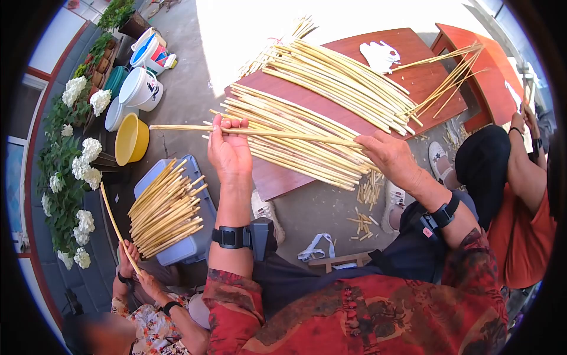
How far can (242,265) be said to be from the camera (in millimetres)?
269

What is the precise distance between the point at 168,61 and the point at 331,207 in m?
1.357

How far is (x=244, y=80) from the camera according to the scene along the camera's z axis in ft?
1.946

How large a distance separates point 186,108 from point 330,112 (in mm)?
833

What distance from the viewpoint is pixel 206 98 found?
0.865 metres

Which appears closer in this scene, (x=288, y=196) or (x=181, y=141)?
(x=288, y=196)

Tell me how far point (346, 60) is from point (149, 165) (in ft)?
4.079

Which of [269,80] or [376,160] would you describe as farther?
[269,80]

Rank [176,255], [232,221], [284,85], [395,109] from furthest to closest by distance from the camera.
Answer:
[176,255] > [284,85] > [395,109] > [232,221]

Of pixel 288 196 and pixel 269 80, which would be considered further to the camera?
pixel 288 196

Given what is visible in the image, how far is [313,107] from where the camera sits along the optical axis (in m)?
0.541

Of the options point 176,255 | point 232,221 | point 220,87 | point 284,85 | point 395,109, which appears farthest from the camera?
point 220,87

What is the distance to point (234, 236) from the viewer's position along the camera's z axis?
0.269m

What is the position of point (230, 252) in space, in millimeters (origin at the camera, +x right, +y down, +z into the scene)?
(-86, 124, 266)

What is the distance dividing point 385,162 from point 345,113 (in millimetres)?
303

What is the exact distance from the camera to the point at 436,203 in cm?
23.2

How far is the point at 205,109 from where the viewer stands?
0.862 meters

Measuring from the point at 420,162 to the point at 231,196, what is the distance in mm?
785

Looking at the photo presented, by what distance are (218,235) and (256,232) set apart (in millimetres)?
66

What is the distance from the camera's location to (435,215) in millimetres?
244

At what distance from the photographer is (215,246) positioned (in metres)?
0.274

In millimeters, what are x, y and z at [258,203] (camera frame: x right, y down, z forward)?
(-102, 107, 712)

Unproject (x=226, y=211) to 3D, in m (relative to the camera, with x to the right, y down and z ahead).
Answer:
(-0.092, 0.056, 0.278)
